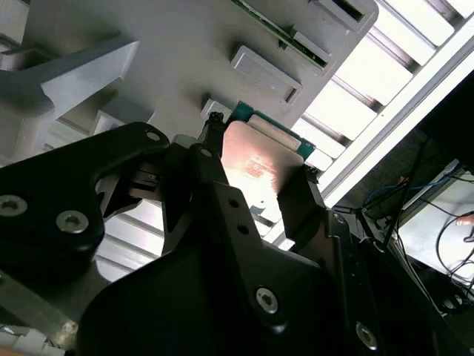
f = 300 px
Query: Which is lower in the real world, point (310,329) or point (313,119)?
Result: point (313,119)
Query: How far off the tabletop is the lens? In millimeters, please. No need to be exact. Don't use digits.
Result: two hundred forty-three millimetres
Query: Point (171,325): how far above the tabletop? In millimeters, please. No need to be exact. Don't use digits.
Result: two hundred twelve millimetres
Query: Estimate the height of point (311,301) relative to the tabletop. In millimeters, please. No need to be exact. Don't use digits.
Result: one hundred ninety-nine millimetres
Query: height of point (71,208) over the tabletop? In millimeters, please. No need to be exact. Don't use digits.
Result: one hundred ninety-two millimetres
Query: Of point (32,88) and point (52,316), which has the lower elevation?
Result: point (32,88)
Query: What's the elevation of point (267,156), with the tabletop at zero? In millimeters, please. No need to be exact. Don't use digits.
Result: one hundred twenty millimetres
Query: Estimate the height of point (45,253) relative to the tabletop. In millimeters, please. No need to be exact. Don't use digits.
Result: two hundred three millimetres
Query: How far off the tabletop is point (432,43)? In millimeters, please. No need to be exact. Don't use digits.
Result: zero millimetres
